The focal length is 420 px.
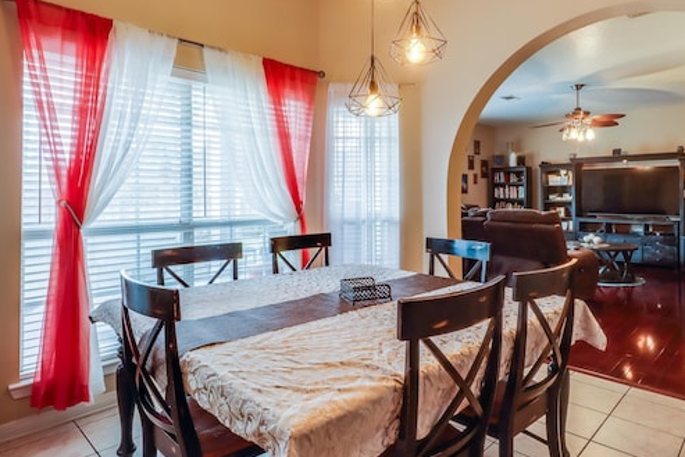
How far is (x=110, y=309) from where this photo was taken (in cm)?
188

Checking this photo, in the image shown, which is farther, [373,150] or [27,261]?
[373,150]

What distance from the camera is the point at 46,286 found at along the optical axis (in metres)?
2.45

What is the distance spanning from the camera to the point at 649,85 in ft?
17.8

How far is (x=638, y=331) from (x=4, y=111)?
484cm

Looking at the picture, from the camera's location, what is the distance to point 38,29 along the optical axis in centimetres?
224

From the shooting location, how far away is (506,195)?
8.48 m

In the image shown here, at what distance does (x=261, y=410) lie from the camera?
108cm

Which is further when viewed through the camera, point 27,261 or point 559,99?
point 559,99

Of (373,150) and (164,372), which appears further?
(373,150)

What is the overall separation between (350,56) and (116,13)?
5.76 feet

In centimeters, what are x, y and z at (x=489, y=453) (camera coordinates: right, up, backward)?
(73, -110, -211)

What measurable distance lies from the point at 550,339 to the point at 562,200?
7.24m

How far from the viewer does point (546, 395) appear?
169cm

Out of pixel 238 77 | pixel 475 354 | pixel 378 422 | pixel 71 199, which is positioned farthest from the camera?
pixel 238 77

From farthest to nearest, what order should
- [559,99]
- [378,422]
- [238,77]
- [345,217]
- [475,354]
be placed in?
[559,99]
[345,217]
[238,77]
[475,354]
[378,422]

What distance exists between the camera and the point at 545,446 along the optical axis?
2.15 m

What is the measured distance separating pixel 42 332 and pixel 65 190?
75 centimetres

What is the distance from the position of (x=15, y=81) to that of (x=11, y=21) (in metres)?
0.30

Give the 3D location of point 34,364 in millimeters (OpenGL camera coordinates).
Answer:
(-1644, -721, -2446)

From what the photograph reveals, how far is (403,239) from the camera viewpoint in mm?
3611

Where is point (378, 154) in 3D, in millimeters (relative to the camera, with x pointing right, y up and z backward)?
(312, 625, -3510)

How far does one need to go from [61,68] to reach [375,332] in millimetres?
2186
